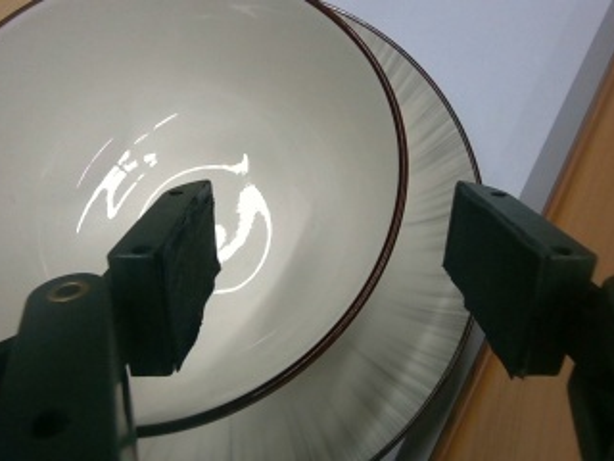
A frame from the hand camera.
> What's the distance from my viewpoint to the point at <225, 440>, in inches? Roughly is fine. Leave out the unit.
5
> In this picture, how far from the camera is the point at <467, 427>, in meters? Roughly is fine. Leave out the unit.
0.14
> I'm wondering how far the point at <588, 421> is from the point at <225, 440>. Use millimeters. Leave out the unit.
96
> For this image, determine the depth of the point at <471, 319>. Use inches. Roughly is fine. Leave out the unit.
5
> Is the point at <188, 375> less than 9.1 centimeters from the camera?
No.
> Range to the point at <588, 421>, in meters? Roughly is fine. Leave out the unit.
0.07
